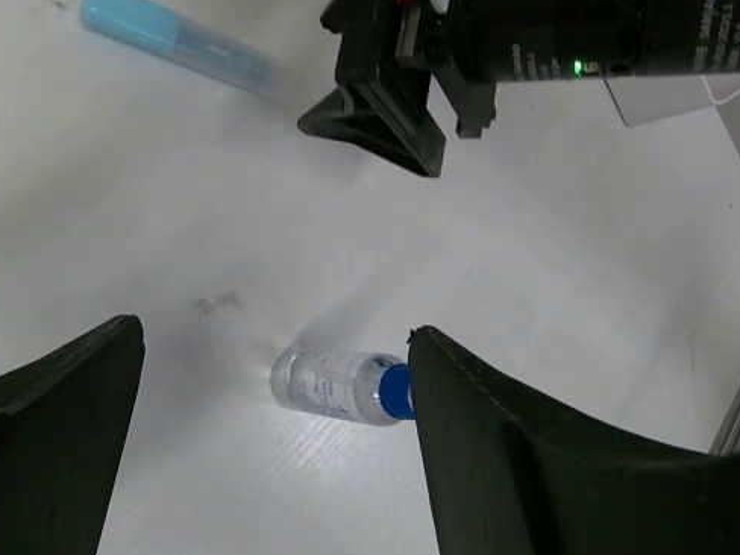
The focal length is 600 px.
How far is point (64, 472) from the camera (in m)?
0.103
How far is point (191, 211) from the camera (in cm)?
31.0
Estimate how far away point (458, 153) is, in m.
0.411
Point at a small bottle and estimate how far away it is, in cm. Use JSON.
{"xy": [351, 387], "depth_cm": 25.6}
